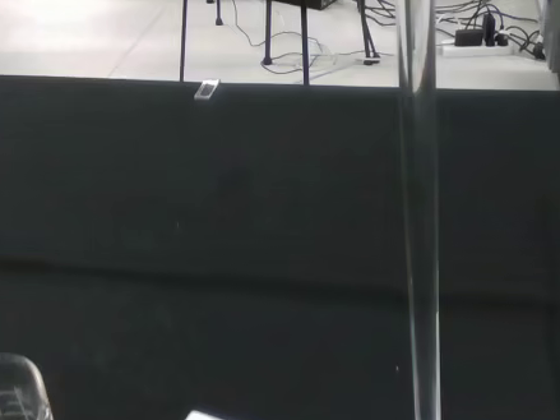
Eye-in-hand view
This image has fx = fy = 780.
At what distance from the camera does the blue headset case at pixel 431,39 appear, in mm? No blue headset case visible.
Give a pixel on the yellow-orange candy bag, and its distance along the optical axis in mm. Not in frame.
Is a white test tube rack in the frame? No.
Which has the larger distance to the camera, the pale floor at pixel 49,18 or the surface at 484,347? The pale floor at pixel 49,18.
